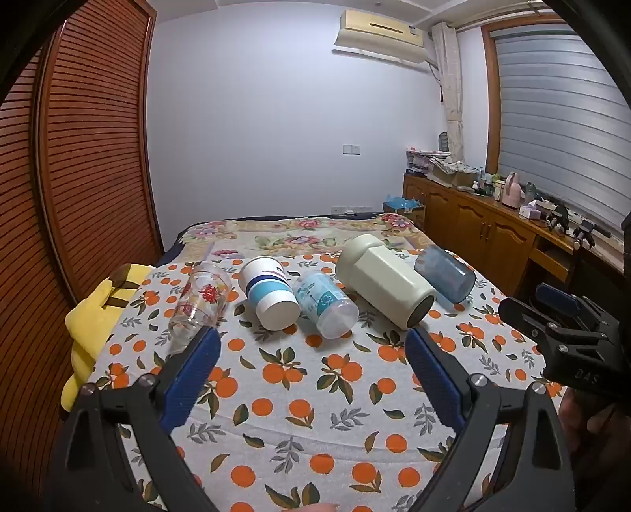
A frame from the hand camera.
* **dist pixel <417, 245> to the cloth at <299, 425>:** 117.4 cm
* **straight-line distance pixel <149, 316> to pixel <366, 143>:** 230.0 cm
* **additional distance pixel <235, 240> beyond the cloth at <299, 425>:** 100.3 cm
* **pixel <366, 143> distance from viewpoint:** 209.6 cm
